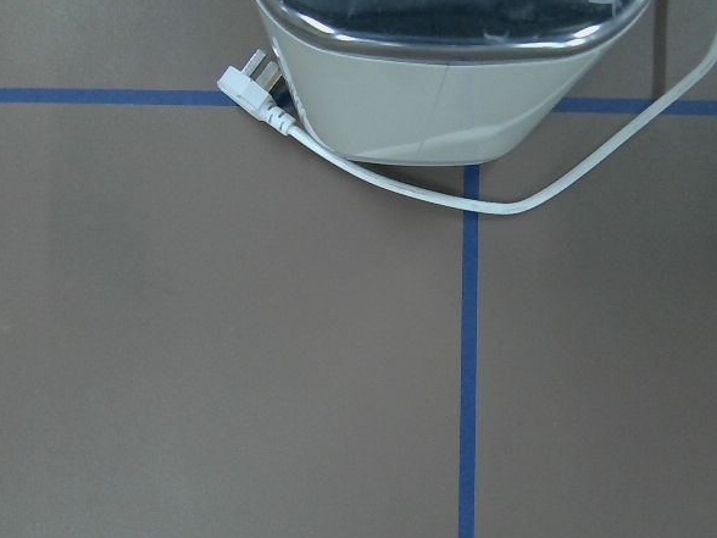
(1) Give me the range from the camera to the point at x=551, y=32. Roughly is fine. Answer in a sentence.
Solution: It's about 191 mm away.
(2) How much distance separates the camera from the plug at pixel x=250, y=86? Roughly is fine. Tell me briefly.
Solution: 353 mm from the camera.
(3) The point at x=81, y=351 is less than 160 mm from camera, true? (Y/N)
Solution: N
